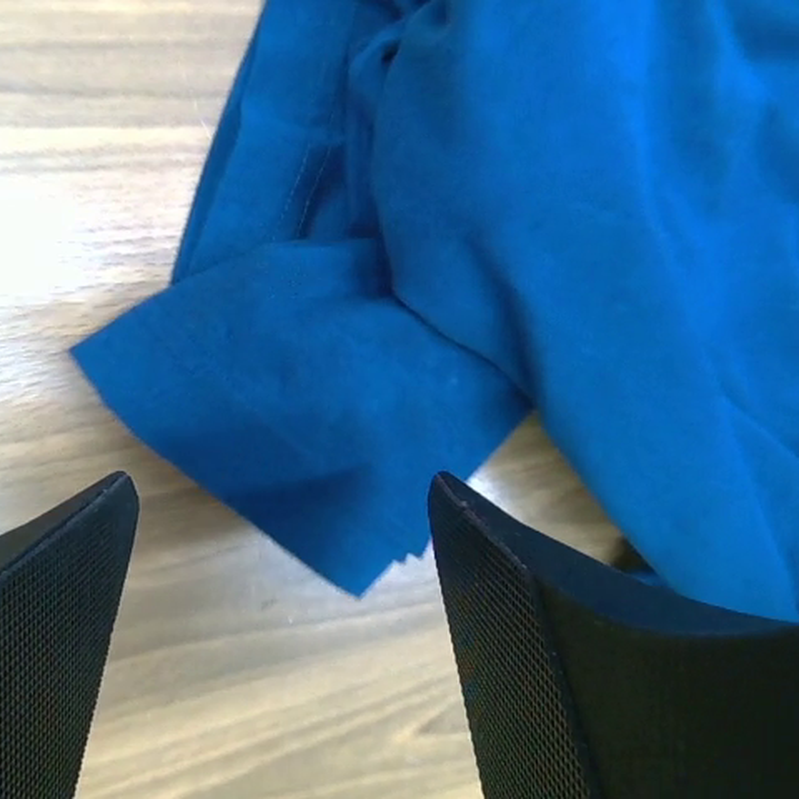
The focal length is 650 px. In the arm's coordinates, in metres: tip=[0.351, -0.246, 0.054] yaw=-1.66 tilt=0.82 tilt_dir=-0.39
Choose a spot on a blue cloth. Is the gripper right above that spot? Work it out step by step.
Blue cloth: pixel (428, 300)
Going straight down, the gripper lands at: (254, 469)
Offset right in the picture ~ 0.044 m
Offset up in the picture ~ 0.044 m
Picture right, in the arm's axes = (cos(yaw), sin(yaw)) = (cos(-1.66), sin(-1.66)) = (-0.089, -0.996)
Picture up, in the arm's axes = (-sin(yaw), cos(yaw)) = (0.996, -0.089)
Move = offset right * picture right + offset up * picture up = 0.044 * (-0.089, -0.996) + 0.044 * (0.996, -0.089) = (0.040, -0.048) m
New position = tip + move = (0.351, -0.246) + (0.040, -0.048) = (0.391, -0.294) m
Length of the move = sqrt(0.040**2 + (-0.048)**2) = 0.062 m
Lined up (within 0.02 m)? 0.062 >= 0.02, so no
